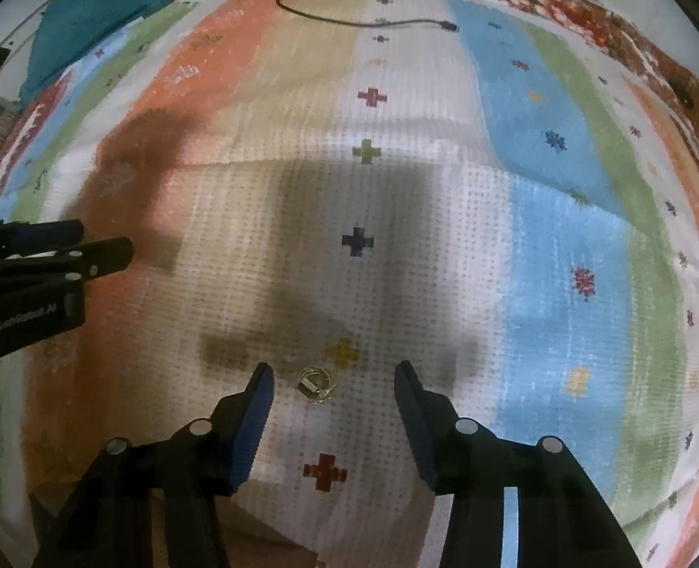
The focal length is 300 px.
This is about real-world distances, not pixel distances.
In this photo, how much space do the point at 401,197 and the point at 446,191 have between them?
2.5 cm

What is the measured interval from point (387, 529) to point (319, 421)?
0.212 ft

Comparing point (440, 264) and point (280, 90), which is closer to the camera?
point (440, 264)

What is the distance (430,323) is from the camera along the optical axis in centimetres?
13.5

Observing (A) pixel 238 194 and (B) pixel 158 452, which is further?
(A) pixel 238 194

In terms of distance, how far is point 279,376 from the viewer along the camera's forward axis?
0.131 m

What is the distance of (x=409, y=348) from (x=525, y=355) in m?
0.062

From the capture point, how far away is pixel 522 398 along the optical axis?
0.405ft

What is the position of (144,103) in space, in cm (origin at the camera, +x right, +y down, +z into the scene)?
(-18.7, -17.2, 19.2)

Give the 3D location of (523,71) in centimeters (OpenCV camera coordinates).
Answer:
(17.4, -21.2, 20.3)

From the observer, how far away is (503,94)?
186 mm

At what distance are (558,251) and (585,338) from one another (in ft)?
0.172

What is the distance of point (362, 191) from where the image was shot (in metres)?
0.157

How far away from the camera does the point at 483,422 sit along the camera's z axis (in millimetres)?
121

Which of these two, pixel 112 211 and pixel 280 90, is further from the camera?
pixel 280 90

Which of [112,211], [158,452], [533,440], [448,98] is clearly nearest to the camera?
[158,452]

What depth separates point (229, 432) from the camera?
7.3 centimetres

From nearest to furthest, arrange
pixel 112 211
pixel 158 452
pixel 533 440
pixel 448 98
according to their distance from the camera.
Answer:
pixel 158 452 < pixel 533 440 < pixel 112 211 < pixel 448 98

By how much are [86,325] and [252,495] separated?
0.142m

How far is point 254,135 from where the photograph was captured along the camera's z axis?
17.0 cm

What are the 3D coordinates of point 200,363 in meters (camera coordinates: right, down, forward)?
(-0.074, 0.039, 0.132)

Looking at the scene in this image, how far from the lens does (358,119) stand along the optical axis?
0.171m

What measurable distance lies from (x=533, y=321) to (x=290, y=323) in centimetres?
12.4
